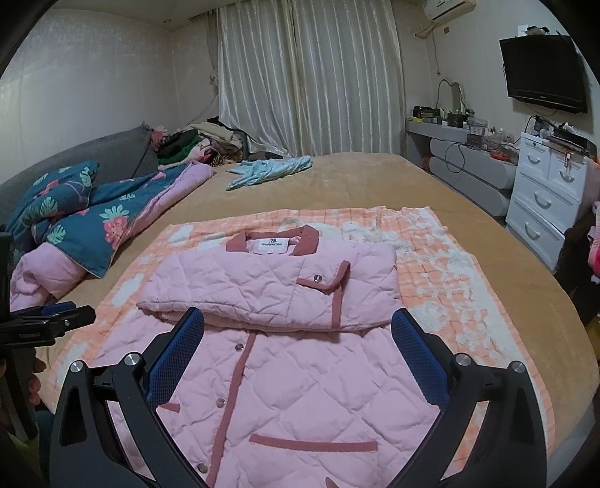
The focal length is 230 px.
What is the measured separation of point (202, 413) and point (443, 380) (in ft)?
0.951

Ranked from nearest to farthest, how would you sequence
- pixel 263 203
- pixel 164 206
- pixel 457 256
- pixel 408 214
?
1. pixel 457 256
2. pixel 408 214
3. pixel 263 203
4. pixel 164 206

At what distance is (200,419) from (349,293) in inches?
11.66

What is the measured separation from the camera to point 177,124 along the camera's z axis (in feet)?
8.033

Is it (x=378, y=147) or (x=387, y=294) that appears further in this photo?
(x=378, y=147)

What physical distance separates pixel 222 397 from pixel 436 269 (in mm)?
477

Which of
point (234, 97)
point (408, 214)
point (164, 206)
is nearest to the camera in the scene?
point (408, 214)

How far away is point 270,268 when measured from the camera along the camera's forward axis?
16.29 inches

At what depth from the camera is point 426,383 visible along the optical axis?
0.069m

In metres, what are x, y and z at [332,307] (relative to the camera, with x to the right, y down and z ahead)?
(0.052, 0.092, 0.336)

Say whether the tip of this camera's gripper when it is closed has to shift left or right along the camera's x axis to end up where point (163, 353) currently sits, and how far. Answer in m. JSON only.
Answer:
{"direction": "left", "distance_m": 0.054}

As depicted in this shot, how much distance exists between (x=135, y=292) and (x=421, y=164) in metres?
3.065

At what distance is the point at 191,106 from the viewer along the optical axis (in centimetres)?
241.8

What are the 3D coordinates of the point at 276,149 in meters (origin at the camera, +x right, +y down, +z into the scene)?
(-0.249, -1.141, 2.531)

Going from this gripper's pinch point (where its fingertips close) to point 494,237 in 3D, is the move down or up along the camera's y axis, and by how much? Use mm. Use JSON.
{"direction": "up", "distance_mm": 64}

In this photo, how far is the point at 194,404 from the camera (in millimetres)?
230

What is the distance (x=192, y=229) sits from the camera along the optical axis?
0.783 metres

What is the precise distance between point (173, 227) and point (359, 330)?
792mm

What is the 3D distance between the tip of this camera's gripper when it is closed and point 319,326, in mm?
202

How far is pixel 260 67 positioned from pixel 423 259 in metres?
2.776

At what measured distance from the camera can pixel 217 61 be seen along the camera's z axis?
209.5cm

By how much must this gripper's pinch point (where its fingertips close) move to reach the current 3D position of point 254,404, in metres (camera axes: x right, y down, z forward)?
(-0.055, 0.162, 0.106)

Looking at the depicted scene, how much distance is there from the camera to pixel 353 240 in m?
0.597

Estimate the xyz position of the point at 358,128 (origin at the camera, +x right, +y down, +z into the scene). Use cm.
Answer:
(72.4, -142.0, 245.2)

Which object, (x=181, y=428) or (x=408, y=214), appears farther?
(x=408, y=214)

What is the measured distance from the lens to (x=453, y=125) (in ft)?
5.569

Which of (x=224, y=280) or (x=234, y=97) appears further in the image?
(x=234, y=97)
